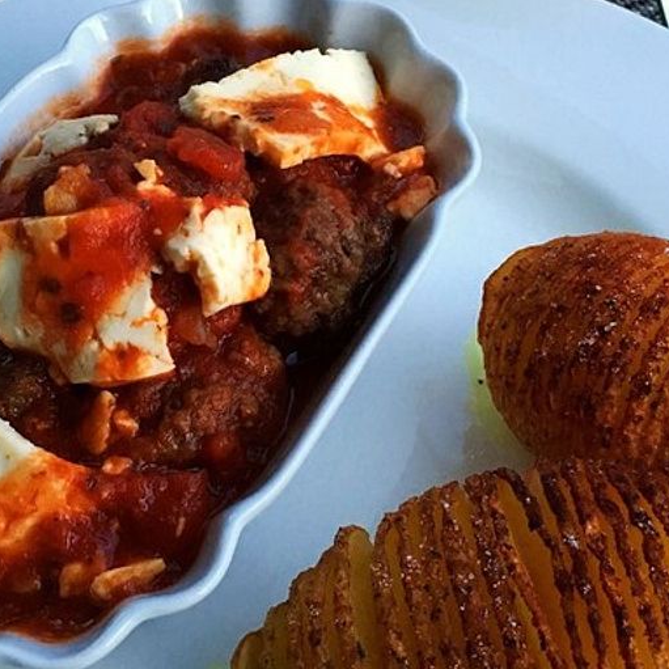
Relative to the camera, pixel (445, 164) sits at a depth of 0.458 meters.
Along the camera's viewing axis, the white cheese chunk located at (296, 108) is 0.443 meters out.
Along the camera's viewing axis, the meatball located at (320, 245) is 0.431 meters out.
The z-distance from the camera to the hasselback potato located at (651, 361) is 0.402 meters.
